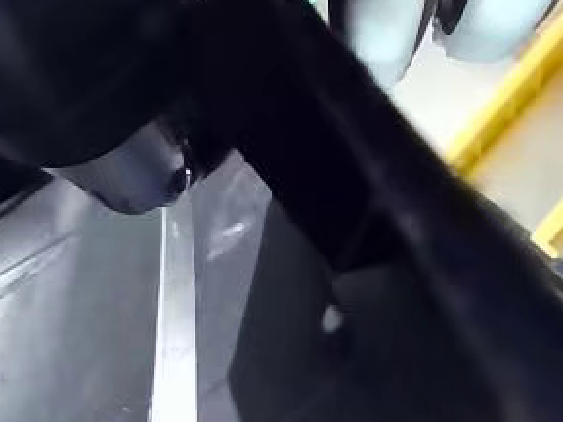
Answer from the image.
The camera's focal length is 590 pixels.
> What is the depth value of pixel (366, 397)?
The camera is 0.065 m from pixel (366, 397).
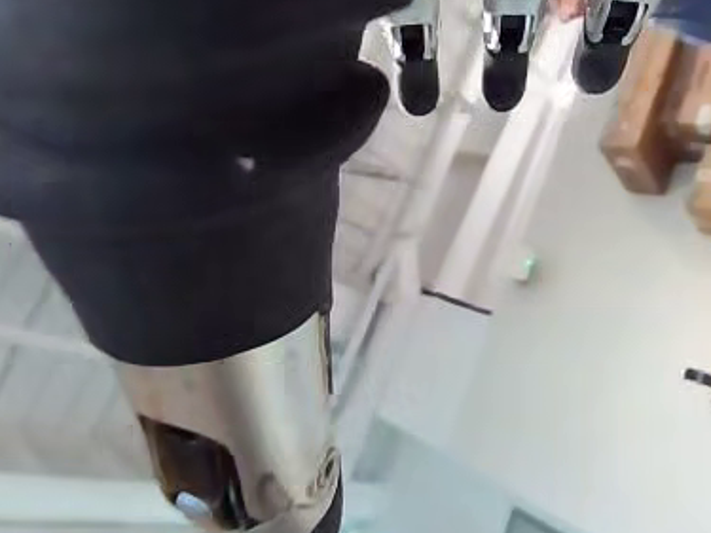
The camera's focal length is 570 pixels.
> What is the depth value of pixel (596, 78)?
The camera is 0.174 m from pixel (596, 78).
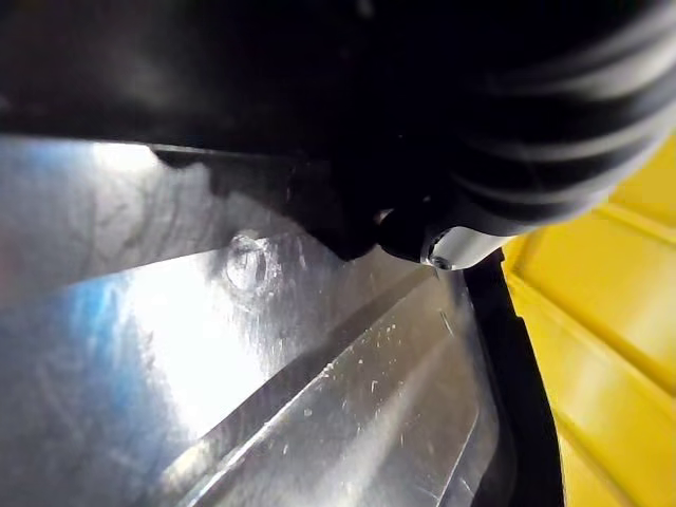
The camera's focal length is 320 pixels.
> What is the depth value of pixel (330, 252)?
The camera is 0.084 m from pixel (330, 252).
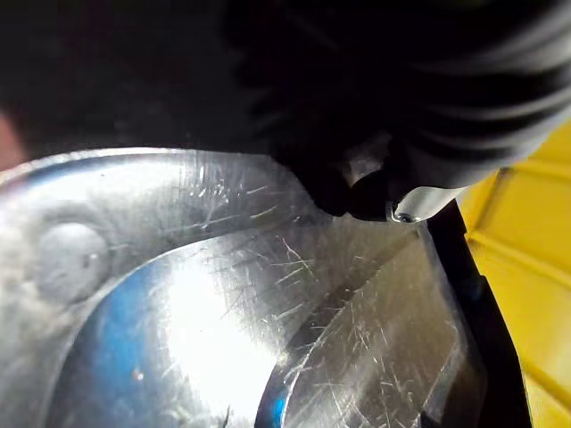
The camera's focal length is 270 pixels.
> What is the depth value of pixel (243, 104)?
The camera is 0.076 m from pixel (243, 104).
